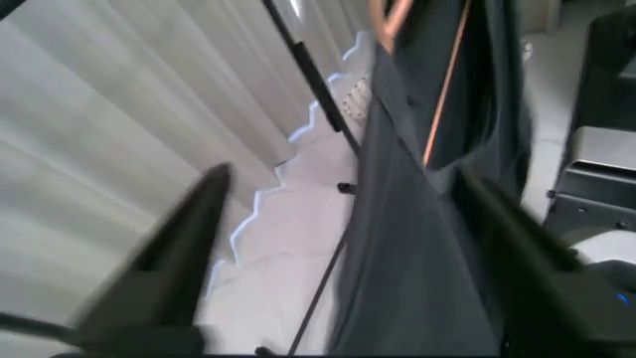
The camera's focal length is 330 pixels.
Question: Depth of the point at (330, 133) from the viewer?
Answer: 1.651 meters

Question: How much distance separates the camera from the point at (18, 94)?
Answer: 0.806 meters

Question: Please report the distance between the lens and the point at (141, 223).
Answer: 1.128 meters

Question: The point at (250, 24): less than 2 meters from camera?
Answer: yes

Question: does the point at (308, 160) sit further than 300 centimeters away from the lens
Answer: no

